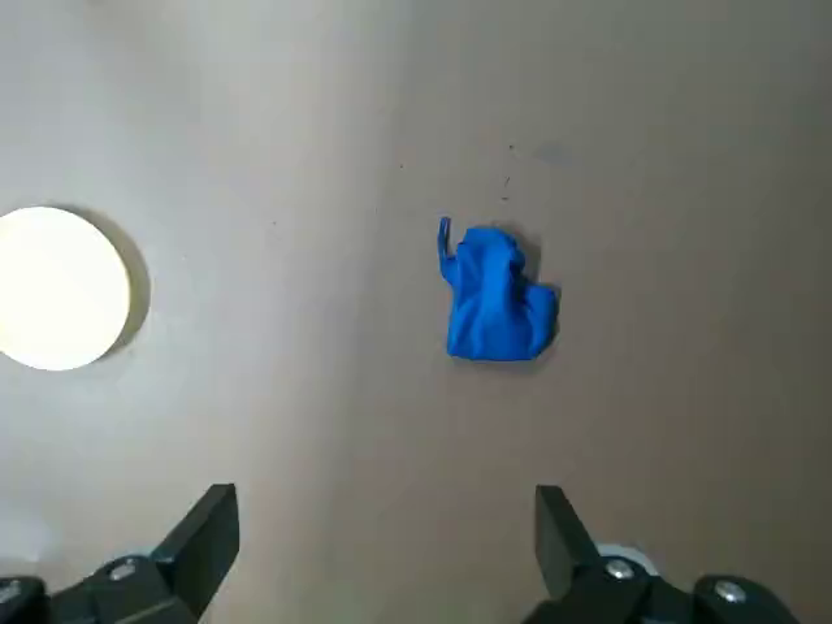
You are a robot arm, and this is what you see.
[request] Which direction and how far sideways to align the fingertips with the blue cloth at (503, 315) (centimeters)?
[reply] right by 10.0
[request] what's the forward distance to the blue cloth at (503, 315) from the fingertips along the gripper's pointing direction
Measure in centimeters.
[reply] 39.2
